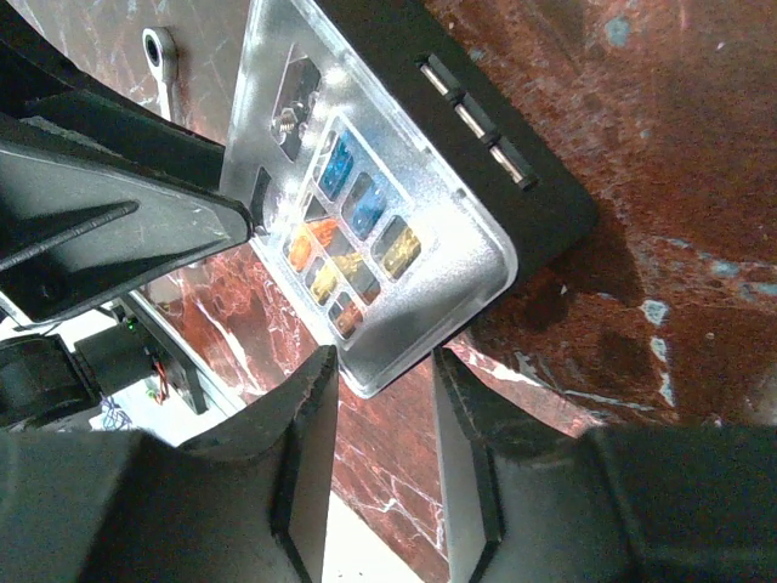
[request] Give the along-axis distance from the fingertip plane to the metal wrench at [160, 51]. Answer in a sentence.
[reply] The gripper's remaining advance to be level with the metal wrench at [160, 51] is 5.3in.
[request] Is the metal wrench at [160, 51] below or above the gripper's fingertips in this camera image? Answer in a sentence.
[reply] The metal wrench at [160, 51] appears above the gripper's fingertips in the camera image.
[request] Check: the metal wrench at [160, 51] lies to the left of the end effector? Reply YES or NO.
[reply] YES.
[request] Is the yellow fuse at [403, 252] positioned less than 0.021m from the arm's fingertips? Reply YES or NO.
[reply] NO.
